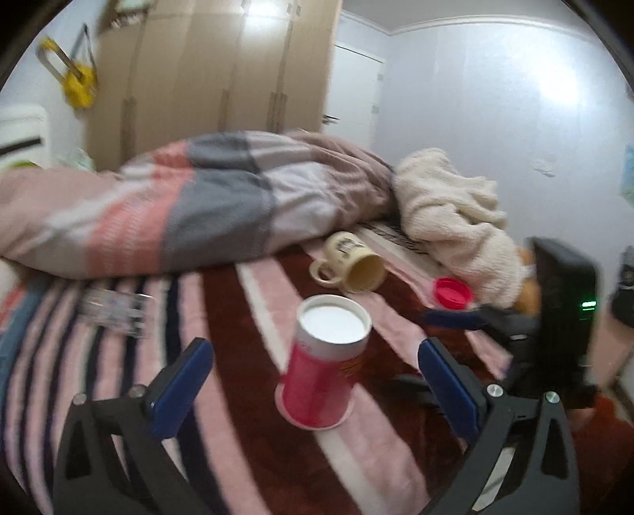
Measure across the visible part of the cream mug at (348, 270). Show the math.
Real span ~ 8.8 cm
Edge pixels: (336, 288), (365, 245)
Span in pixels = sqrt((365 - 336)**2 + (288 - 245)**2) = 52 px
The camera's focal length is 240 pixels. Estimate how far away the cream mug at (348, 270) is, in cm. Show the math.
Distance = focal length * real span / span in pixels = 240 * 8.8 / 52 = 40.6 cm
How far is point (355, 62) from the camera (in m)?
2.092
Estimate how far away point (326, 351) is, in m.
0.162
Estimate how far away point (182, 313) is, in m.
0.319
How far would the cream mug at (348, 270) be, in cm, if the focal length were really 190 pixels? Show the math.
Distance = focal length * real span / span in pixels = 190 * 8.8 / 52 = 32.2 cm
